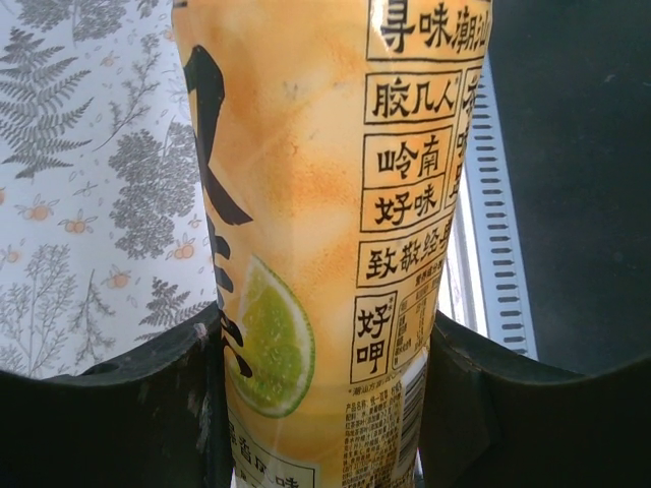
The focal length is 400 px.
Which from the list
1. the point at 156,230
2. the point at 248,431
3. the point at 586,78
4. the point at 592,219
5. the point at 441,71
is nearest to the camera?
the point at 441,71

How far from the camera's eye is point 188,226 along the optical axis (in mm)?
346

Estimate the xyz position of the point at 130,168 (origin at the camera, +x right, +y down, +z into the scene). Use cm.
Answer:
(-17.1, -6.9, 35.5)

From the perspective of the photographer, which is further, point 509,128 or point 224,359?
point 509,128

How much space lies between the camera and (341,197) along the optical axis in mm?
65

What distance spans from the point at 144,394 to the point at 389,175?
53mm

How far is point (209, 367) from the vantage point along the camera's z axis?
0.309 ft

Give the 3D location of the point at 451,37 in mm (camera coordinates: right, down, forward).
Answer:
(20, -32, 60)

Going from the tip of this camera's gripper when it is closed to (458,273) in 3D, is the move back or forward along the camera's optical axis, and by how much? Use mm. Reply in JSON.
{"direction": "forward", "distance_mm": 200}

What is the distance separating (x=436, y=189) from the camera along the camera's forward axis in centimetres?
7.3

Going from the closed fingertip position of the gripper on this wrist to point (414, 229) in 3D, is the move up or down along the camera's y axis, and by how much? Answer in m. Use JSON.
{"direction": "up", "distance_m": 0.022}

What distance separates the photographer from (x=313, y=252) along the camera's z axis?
0.068 meters

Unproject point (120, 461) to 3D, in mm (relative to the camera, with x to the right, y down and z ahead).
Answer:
(-31, 33, 60)

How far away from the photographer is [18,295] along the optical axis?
0.326 m

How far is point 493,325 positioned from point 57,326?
0.364m

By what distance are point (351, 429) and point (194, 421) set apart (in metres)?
0.034

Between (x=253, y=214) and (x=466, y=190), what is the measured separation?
1.097ft

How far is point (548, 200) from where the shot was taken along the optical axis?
0.369 metres

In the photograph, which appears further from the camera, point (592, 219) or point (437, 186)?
point (592, 219)

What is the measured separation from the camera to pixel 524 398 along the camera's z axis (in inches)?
2.01

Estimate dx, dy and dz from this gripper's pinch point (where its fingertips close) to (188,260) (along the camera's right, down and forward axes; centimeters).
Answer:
(-11.5, -0.5, 19.0)

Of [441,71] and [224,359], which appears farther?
[224,359]

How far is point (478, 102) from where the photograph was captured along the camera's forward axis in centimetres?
38.9

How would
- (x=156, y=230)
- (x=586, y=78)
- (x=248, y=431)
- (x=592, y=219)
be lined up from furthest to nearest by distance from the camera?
(x=586, y=78)
(x=592, y=219)
(x=156, y=230)
(x=248, y=431)

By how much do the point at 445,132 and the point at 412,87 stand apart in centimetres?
1.2

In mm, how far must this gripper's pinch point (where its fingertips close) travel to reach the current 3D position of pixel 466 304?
233

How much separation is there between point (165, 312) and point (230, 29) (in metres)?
0.307
